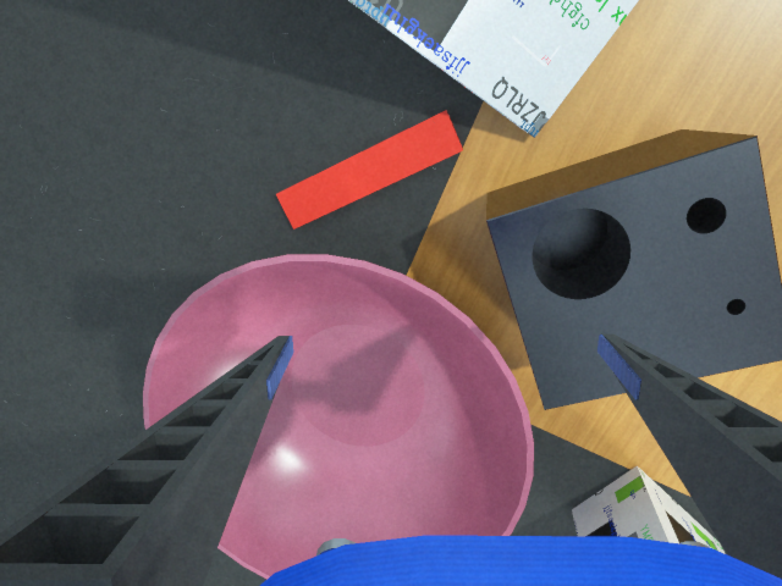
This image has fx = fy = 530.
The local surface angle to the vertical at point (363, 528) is 35°.
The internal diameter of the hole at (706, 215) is 1.3 cm.
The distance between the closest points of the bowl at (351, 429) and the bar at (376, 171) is 3.0 cm.
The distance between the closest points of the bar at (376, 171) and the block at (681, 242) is 2.4 cm.
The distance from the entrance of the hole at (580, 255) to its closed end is 4.0 cm.
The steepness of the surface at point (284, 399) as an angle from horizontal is 14°.
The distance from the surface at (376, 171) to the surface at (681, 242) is 14.2 cm.
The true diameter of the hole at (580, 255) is 3.4 cm.
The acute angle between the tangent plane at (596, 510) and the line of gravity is 0°.
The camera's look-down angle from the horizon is 69°.
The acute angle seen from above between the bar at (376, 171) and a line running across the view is 25°.
